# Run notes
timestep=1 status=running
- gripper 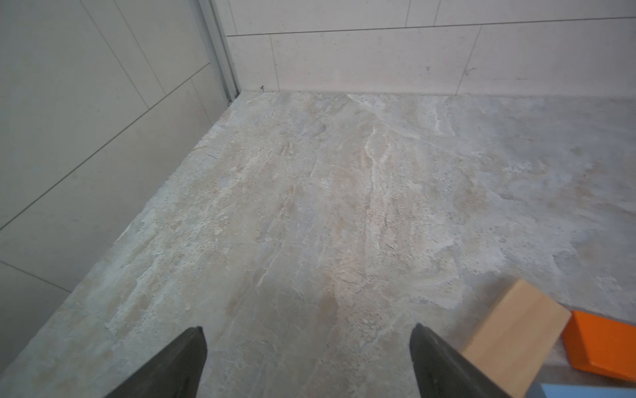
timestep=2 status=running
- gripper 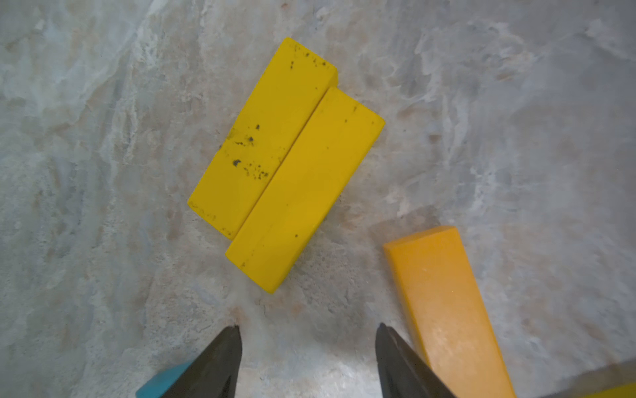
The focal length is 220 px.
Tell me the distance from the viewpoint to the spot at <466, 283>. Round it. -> Its depth is about 9 centimeters.
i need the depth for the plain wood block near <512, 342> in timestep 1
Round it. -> Maybe 14 centimeters.
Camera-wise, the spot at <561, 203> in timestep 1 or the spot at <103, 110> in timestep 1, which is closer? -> The spot at <561, 203> in timestep 1 is nearer.
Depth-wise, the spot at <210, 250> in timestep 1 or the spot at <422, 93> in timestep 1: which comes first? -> The spot at <210, 250> in timestep 1, I think.
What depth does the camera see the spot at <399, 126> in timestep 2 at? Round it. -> The camera is 10 centimeters from the spot at <399, 126> in timestep 2.
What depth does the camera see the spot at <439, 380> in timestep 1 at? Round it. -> Looks like 7 centimeters.
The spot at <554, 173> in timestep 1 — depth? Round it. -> The camera is 22 centimeters from the spot at <554, 173> in timestep 1.
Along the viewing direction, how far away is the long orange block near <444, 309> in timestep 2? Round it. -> Close to 9 centimeters.
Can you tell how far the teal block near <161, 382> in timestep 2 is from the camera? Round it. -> 11 centimeters, roughly.
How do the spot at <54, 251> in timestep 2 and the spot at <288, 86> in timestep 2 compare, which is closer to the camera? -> The spot at <288, 86> in timestep 2, it seems.
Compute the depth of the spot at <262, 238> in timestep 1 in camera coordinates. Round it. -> It's about 21 centimeters away.
